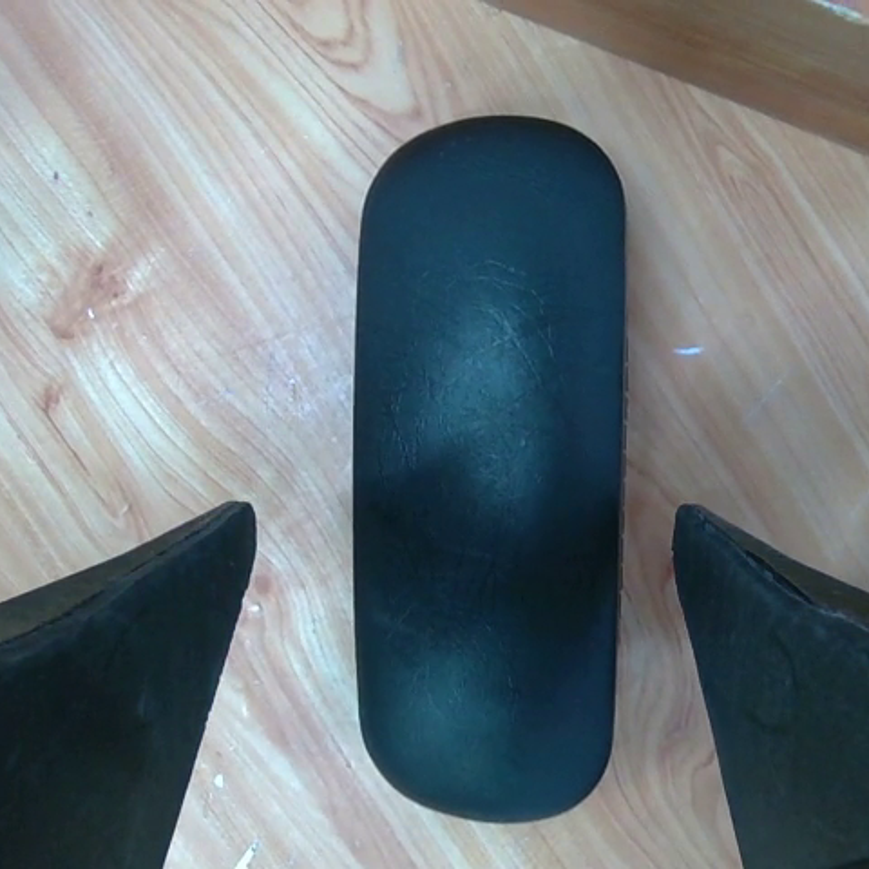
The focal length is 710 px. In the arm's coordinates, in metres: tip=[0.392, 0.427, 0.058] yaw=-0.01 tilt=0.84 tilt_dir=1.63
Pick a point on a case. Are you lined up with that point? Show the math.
Case: pixel (487, 326)
Where the gripper would land, going straight down: (460, 522)
Gap right in the picture ≈ 0.006 m
Gap up in the picture ≈ 0.041 m
Picture right, in the arm's axes = (cos(yaw), sin(yaw)) = (cos(-0.01), sin(-0.01)) = (1.000, -0.010)
Picture up, in the arm's axes = (-sin(yaw), cos(yaw)) = (0.010, 1.000)
Move = gap right * picture right + gap up * picture up = 0.006 * (1.000, -0.010) + 0.041 * (0.010, 1.000) = (0.006, 0.041) m
Target = tip + move = (0.392, 0.427) + (0.006, 0.041) = (0.398, 0.468) m
Distance to move = sqrt(0.006^2 + 0.041^2) = 0.041 m
Lined up (within 0.02 m)? 0.041 >= 0.02, so no
